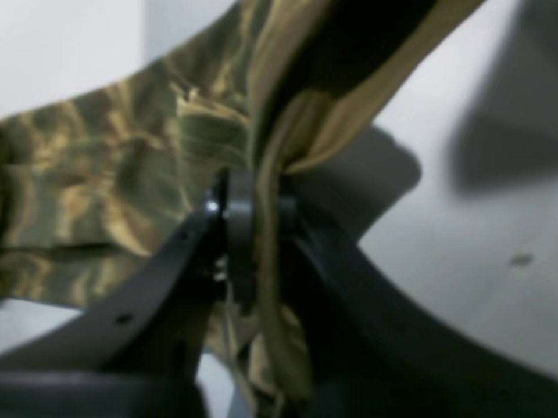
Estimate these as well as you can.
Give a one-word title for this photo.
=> Fabric
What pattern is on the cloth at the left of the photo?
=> It has a blotchy camouflage pattern in greens and browns.
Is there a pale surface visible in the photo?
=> Yes, a pale grey surface is visible in the background.
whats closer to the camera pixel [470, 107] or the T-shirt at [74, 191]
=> pixel [470, 107]
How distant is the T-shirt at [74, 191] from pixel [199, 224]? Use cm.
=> 19.7 centimetres
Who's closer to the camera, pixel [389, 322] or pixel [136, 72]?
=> pixel [389, 322]
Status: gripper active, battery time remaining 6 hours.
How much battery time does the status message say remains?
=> 6 hours
